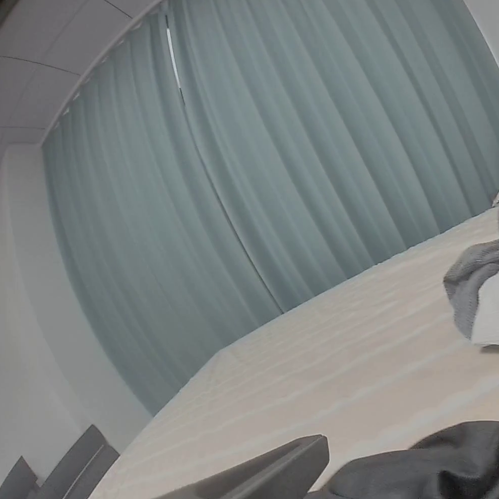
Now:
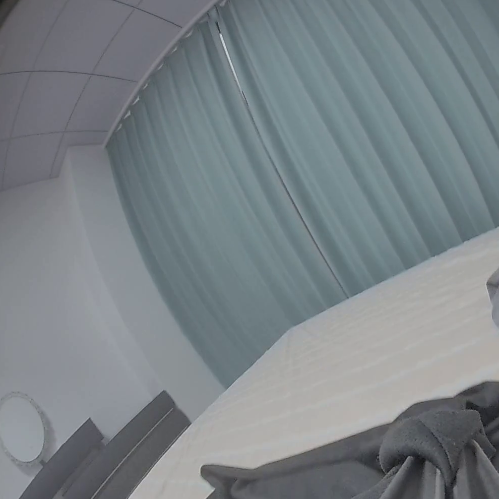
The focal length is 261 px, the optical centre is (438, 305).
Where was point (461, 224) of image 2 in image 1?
[406, 231]
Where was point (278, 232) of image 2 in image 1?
[207, 242]
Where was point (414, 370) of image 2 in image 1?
[351, 403]
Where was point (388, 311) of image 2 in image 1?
[322, 326]
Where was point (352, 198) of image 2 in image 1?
[288, 204]
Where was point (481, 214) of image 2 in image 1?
[426, 221]
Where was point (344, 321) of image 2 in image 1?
[273, 341]
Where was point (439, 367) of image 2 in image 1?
[386, 398]
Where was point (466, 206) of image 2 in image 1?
[412, 213]
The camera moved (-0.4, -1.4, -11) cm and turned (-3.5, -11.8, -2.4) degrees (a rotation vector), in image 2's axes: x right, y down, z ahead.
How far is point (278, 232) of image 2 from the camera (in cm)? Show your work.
In image 1: (207, 242)
Lens distortion: too large to triangulate
Estimated depth ≈ 144.8 cm
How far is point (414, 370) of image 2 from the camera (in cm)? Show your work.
In image 1: (351, 403)
Lens distortion: too large to triangulate
Estimated depth ≈ 38.1 cm
